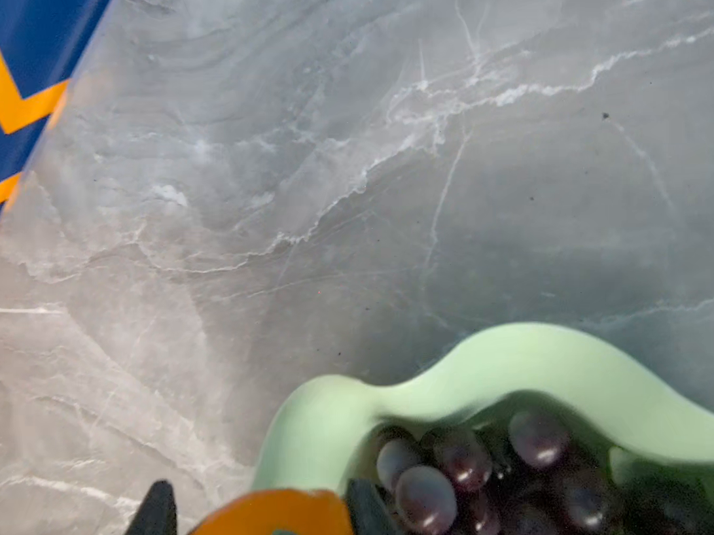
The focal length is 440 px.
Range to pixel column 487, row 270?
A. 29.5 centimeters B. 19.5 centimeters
B.
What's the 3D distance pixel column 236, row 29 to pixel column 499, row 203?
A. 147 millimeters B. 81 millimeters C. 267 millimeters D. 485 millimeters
A.
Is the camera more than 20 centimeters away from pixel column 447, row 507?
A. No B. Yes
A.
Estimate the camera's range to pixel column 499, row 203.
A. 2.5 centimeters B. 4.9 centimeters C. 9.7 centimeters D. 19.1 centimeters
D.
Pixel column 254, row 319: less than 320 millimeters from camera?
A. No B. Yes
B.
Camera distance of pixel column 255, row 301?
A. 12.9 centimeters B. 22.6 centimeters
B.
